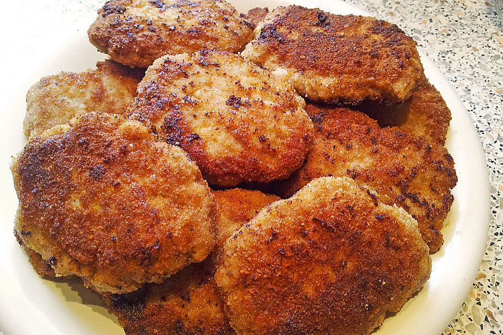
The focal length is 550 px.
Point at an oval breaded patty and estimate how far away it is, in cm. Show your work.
Location: (111, 204)
Opposite edges: (12, 168), (213, 240)
Size in pixels = √((213 − 12)² + (240 − 168)²) = 214 px
Real size ≈ 10.2 cm
Distance = focal length × real size ÷ size in pixels = 550 × 10.2 ÷ 214 = 26.2 cm
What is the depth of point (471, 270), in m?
0.277
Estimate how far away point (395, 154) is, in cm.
29.8
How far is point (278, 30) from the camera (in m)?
0.334
